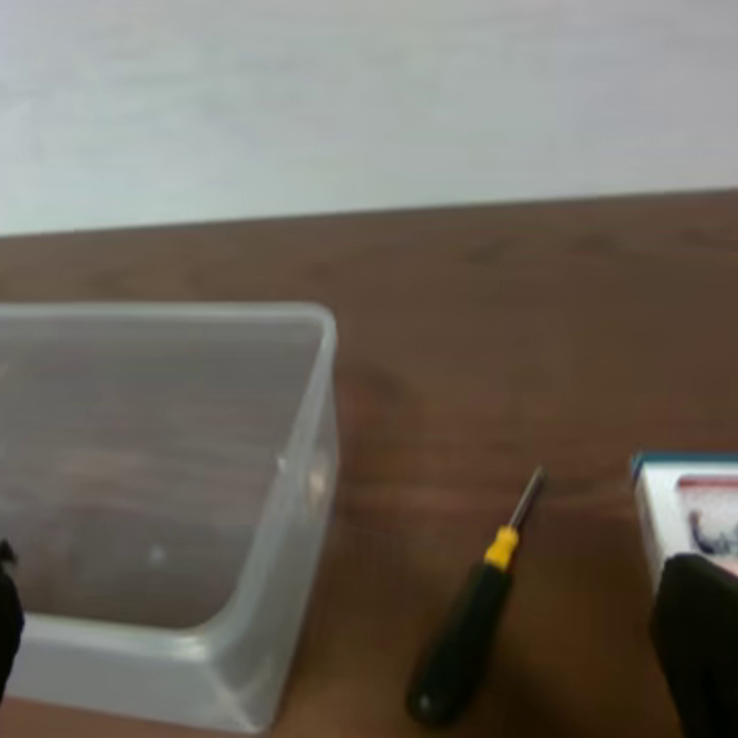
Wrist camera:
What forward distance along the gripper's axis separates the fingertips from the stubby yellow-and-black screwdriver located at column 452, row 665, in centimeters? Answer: Approx. 13.0 centimeters
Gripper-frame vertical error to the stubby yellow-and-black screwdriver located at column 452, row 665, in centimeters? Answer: Down 15.9 centimeters
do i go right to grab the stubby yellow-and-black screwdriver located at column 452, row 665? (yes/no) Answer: Yes
